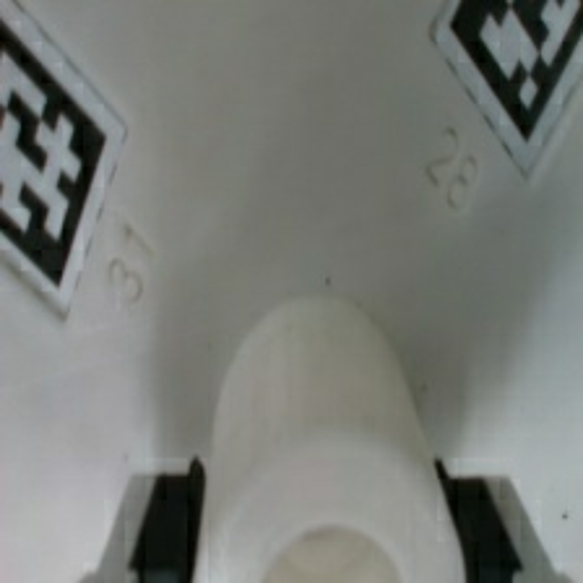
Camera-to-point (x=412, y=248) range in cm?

13.7cm

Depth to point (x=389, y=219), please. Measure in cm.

13.5cm

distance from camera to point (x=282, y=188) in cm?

13.2cm

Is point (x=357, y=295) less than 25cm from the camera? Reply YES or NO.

YES

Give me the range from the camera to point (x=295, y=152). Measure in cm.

13.0cm

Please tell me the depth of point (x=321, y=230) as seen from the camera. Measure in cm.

13.5cm

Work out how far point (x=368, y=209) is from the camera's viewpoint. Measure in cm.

13.4cm

